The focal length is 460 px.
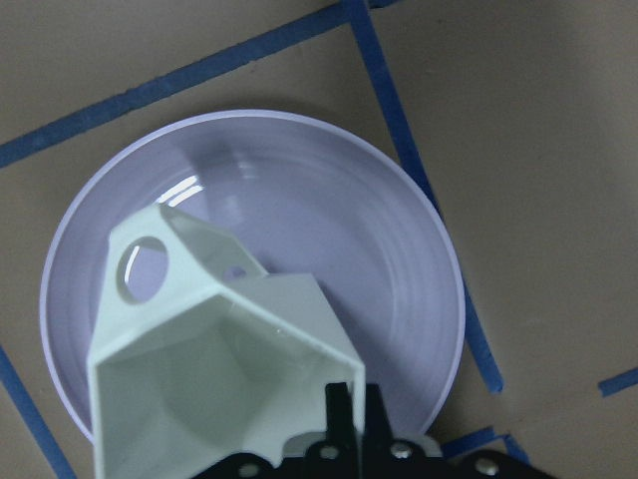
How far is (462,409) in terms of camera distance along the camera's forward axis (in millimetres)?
259

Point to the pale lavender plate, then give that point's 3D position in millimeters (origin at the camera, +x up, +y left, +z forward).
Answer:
(329, 221), at (9, -3, 231)

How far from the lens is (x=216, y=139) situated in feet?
0.69

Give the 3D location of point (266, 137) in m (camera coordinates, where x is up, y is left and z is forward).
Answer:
(0.047, 0.026, 0.212)

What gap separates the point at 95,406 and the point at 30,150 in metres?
0.15

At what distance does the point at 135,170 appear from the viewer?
209 mm

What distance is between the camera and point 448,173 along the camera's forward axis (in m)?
0.23

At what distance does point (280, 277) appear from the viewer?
19.9 centimetres

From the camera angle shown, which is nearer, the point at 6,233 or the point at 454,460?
the point at 6,233

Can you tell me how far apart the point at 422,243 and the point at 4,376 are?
0.23 metres

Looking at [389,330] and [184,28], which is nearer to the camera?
[184,28]

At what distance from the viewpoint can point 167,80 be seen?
8.68 inches

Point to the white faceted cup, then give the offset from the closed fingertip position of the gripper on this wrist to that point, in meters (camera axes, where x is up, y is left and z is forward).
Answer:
[220,370], offset (-0.003, 0.060, 0.054)

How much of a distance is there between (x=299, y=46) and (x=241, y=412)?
0.564 ft

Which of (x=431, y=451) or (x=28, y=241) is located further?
(x=28, y=241)

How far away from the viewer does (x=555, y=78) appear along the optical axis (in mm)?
229

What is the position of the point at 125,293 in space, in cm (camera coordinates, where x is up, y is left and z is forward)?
(-1.8, 6.4, 15.0)

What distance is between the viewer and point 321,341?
0.488ft

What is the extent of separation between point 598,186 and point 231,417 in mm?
214
